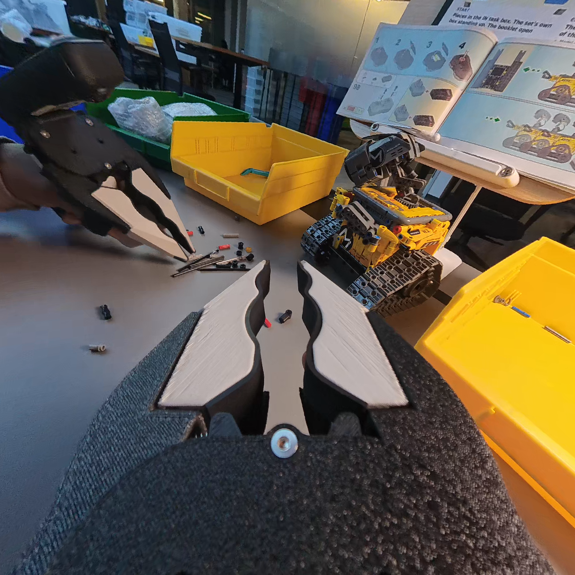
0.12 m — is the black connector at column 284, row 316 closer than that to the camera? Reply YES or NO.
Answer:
NO.
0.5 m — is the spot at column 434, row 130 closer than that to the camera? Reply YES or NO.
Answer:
YES.
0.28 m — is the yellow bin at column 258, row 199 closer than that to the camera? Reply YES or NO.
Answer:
NO.
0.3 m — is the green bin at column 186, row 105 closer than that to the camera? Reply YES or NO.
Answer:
NO.
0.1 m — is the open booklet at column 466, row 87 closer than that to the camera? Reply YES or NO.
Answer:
NO.
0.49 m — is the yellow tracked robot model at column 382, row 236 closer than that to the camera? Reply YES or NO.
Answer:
YES.
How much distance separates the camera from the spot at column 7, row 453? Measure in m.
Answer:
0.140 m.
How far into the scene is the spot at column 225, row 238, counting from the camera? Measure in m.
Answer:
0.356 m.
